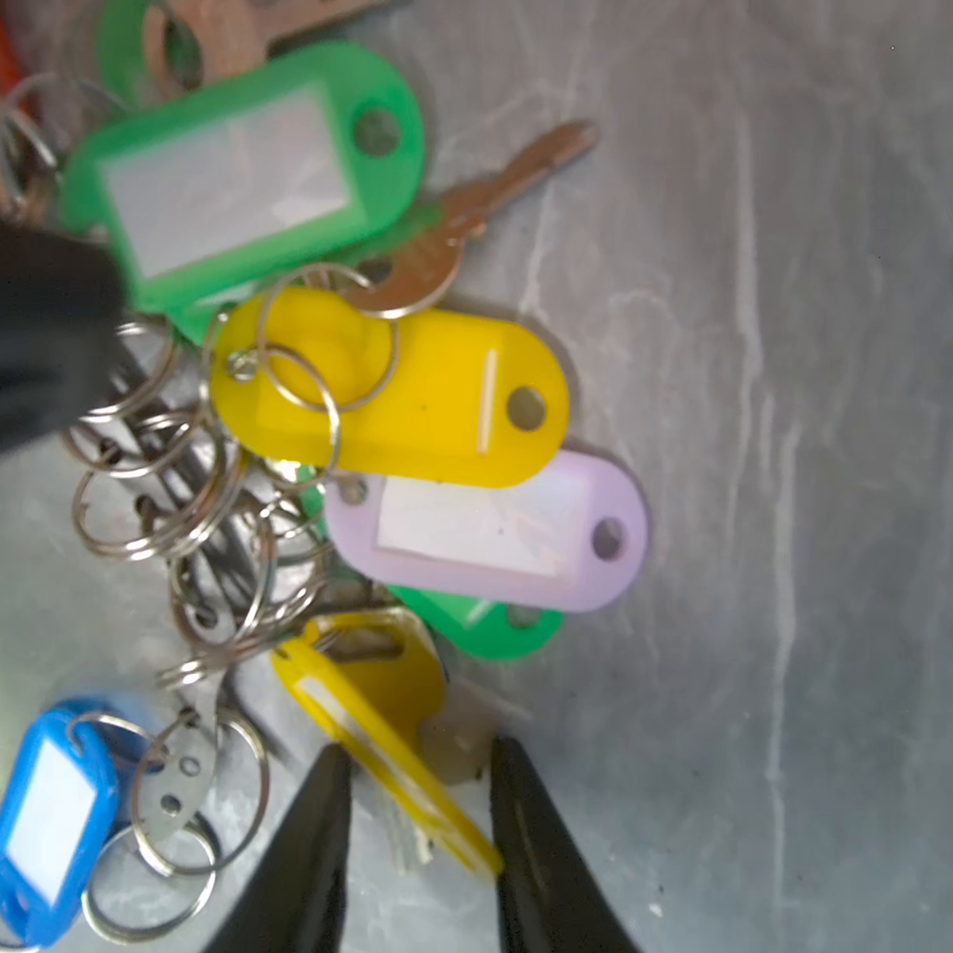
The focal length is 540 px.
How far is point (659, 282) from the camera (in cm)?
7.7
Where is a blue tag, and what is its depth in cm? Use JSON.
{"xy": [58, 809], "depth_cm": 9.9}
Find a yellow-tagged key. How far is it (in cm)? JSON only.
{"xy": [466, 419], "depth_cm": 7.5}
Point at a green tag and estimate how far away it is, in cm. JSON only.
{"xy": [265, 170], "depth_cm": 7.1}
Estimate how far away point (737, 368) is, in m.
0.08
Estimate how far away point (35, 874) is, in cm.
10.2
